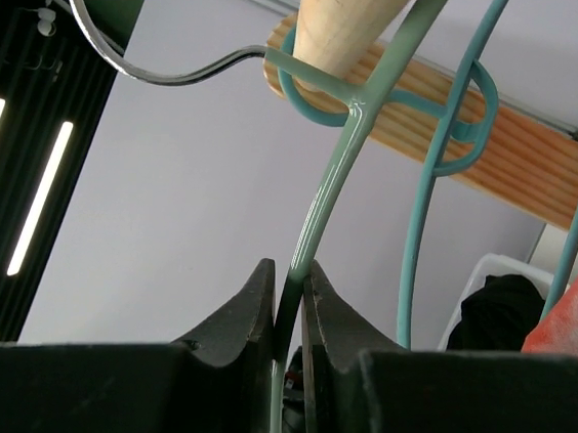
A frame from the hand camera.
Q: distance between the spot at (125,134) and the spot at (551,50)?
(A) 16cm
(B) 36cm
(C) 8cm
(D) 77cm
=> D
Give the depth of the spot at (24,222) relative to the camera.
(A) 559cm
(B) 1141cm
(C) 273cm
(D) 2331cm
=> C
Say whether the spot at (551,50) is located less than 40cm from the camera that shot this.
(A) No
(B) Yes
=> A
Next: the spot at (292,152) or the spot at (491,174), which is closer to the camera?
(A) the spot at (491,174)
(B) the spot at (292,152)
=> A
